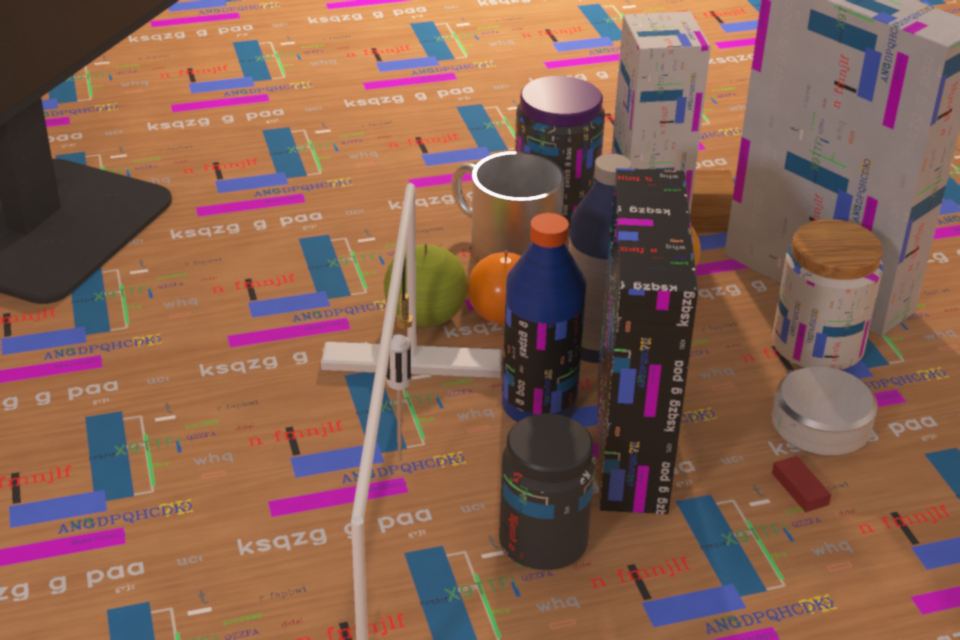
From the lens, the bottle at 543,325 is about 1.21 m away.
From the lens, the cube at 711,201 is about 1.50 m away.
From the lens, the mug at 508,214 is about 1.41 m away.
From the lens, the spot at pixel 533,91 is about 1.47 m away.
From the lens, the bolt at 404,316 is about 1.22 m away.
From the lens, the spot at pixel 608,130 is about 1.68 m away.
